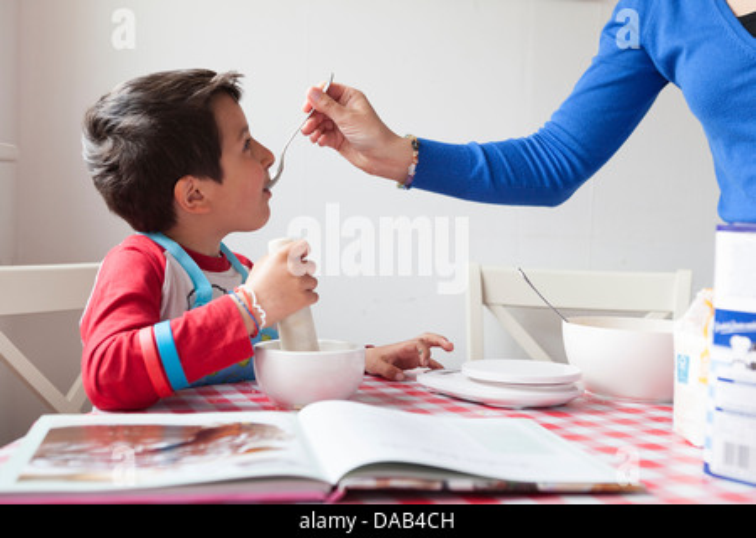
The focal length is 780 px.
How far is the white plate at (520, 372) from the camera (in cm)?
92.2
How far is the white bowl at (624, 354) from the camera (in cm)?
91.4
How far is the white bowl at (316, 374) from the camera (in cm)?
81.9
